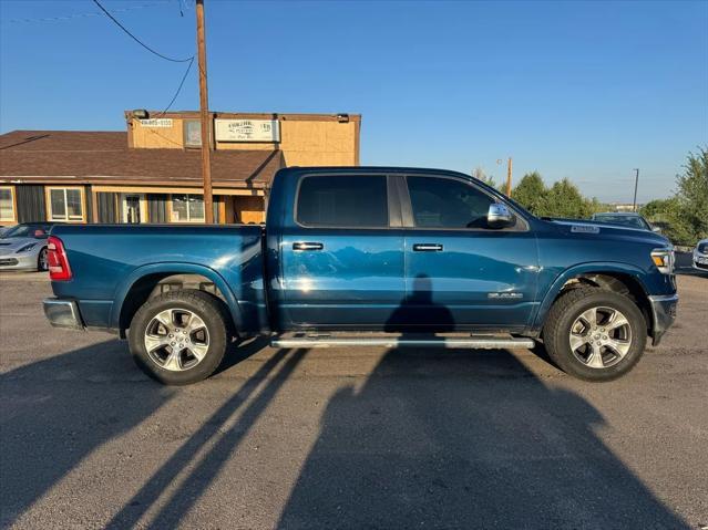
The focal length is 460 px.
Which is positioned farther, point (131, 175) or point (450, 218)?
point (131, 175)

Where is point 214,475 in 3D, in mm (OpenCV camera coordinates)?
(-857, 1292, 2812)

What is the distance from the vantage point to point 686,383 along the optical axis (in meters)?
4.41

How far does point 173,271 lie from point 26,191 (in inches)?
767

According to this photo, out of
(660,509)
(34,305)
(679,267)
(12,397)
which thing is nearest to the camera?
(660,509)

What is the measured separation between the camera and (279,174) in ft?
15.0

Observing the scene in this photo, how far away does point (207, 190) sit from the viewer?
13.2 m

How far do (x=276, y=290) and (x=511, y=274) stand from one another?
2.21m

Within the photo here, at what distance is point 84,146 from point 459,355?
23.4 m

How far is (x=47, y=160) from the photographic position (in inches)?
781

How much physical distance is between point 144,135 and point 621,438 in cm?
2408

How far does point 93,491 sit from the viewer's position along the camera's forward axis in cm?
265

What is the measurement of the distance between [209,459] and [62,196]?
20364 millimetres

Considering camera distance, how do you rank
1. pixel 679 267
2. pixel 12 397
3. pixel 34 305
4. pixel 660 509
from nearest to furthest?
1. pixel 660 509
2. pixel 12 397
3. pixel 34 305
4. pixel 679 267

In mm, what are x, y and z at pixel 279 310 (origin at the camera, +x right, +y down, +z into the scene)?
(-705, 431, 4349)

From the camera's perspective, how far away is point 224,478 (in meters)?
2.78

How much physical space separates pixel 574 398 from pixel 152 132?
23.2m

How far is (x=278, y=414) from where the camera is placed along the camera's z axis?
12.0 feet

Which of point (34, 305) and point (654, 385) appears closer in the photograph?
point (654, 385)

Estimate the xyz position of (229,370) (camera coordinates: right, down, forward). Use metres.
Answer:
(-1.29, 1.09, 4.75)

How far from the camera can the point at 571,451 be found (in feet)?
10.2

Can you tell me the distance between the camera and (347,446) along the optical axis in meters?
3.16

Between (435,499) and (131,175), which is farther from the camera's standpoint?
(131,175)
